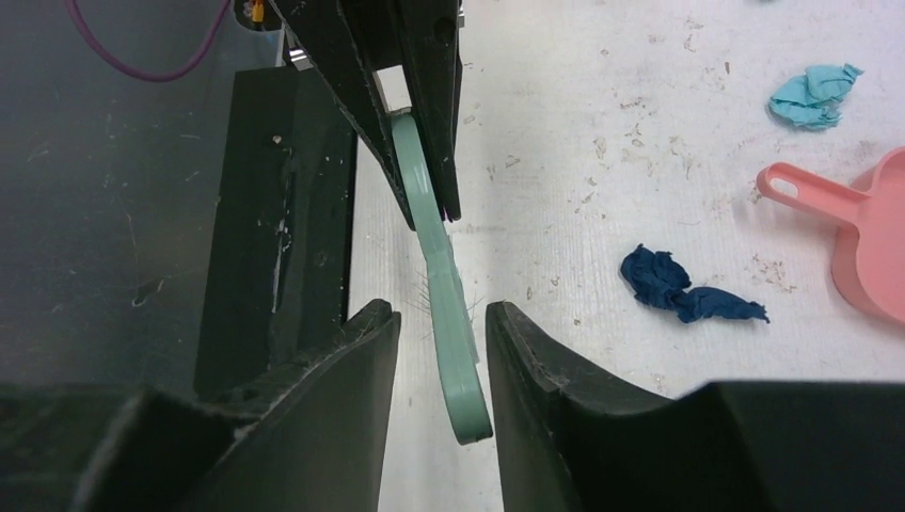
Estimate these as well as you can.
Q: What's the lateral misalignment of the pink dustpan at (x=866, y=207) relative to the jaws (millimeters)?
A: 313 millimeters right.
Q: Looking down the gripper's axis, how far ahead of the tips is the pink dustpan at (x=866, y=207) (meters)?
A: Approx. 0.163 meters.
